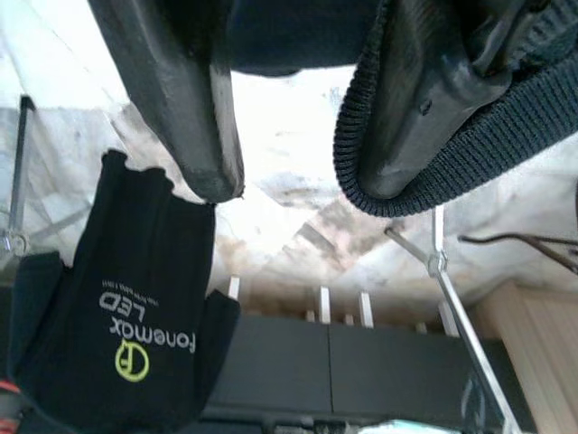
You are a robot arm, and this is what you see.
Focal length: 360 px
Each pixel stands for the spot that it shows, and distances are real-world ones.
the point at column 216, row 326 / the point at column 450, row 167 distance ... 84cm.
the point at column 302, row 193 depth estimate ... 118cm.
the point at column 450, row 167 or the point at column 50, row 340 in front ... The point at column 450, row 167.
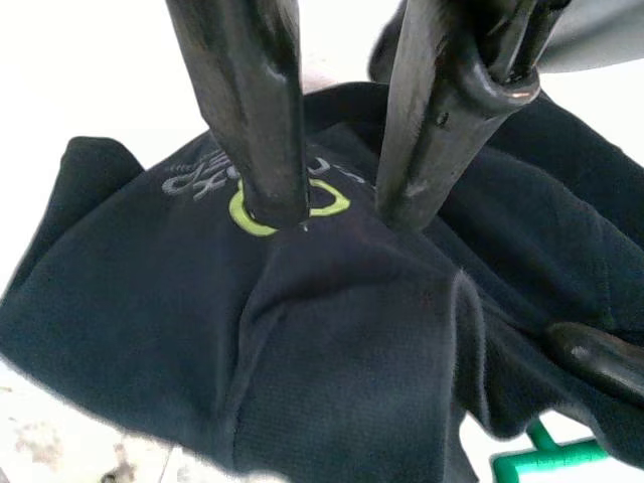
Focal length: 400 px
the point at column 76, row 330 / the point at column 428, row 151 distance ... 10cm.
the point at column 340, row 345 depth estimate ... 9cm.
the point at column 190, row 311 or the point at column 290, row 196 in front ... The point at column 290, row 196.
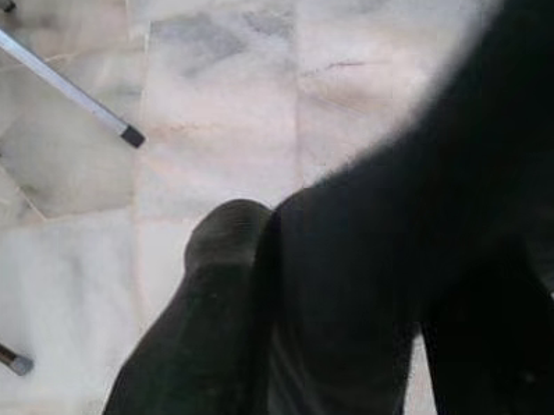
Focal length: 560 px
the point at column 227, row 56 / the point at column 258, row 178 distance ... 22cm.
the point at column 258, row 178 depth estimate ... 82cm.
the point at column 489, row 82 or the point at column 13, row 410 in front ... The point at column 489, row 82.
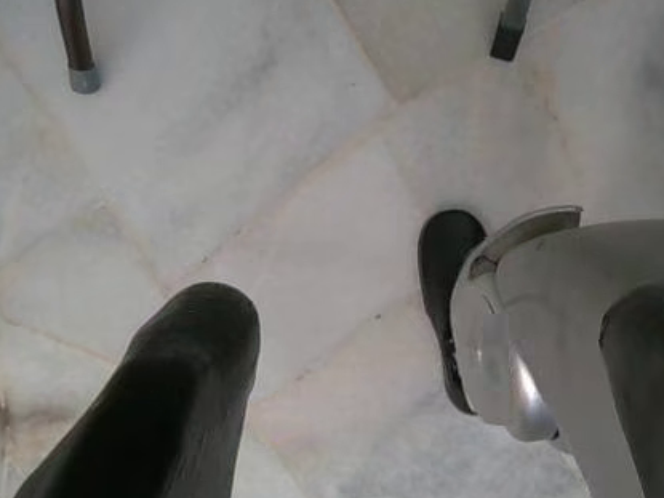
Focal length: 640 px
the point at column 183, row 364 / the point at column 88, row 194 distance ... 60cm.
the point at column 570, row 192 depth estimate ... 58cm.
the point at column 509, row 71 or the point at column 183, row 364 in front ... The point at column 183, row 364.
